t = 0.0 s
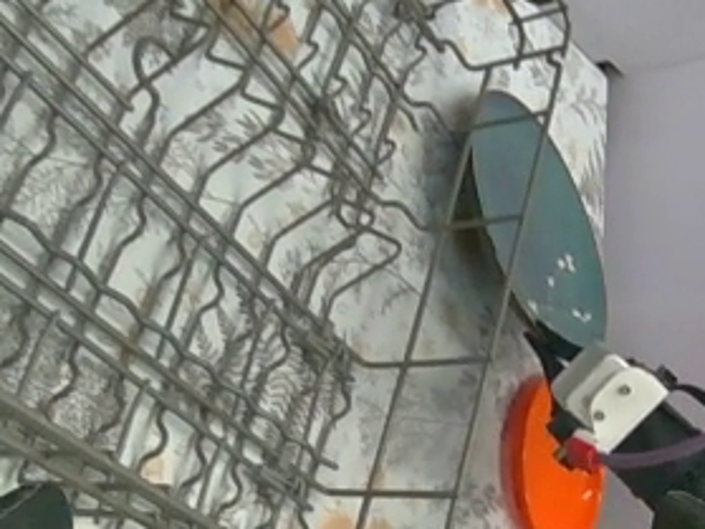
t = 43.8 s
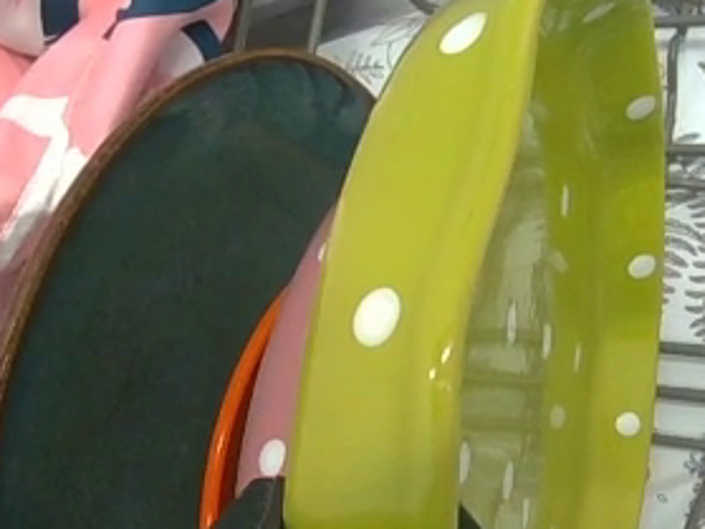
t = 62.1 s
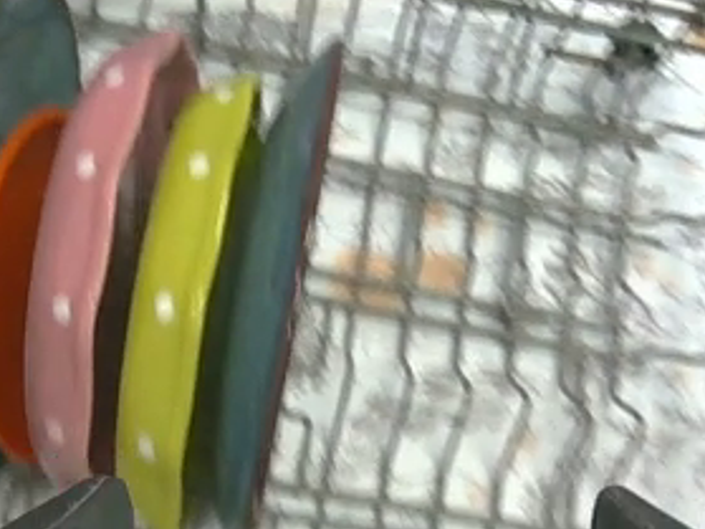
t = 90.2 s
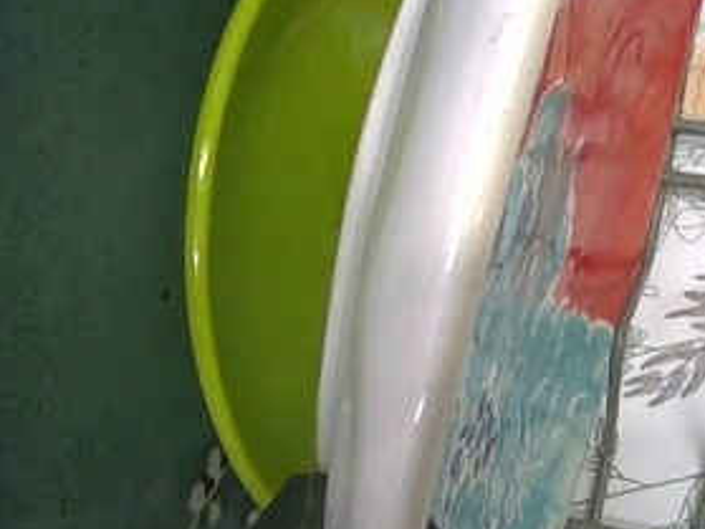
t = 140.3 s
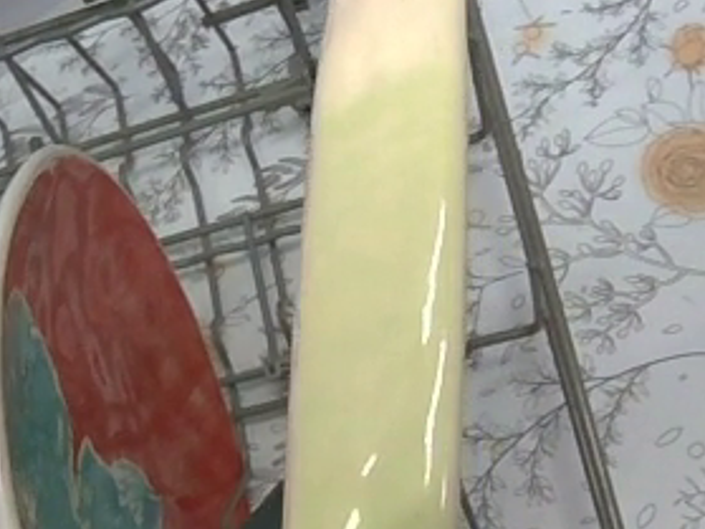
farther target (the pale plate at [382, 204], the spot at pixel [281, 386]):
the spot at pixel [281, 386]
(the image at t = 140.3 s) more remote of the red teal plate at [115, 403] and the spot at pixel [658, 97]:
the spot at pixel [658, 97]
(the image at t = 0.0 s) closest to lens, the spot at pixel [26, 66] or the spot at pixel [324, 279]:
the spot at pixel [26, 66]
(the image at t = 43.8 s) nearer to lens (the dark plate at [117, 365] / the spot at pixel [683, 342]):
the dark plate at [117, 365]
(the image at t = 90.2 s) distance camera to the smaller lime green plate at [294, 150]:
0.199 m
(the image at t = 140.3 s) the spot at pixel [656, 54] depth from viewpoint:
0.431 m
